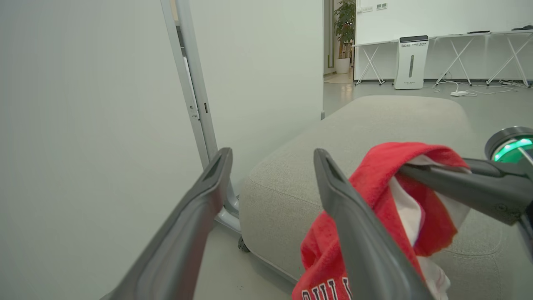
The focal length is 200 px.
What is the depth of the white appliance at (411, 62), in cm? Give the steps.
Real size ≈ 36.3 cm
Endpoints: (398, 60), (424, 64)
Size in pixels = sqrt((424 - 398)^2 + (64 - 60)^2) = 26 px
Distance from the camera = focal length * real size / size in pixels = 200 * 36.3 / 26 = 279.2 cm
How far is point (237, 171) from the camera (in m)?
0.873
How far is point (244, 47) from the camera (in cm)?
79.7
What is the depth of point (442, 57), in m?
2.938
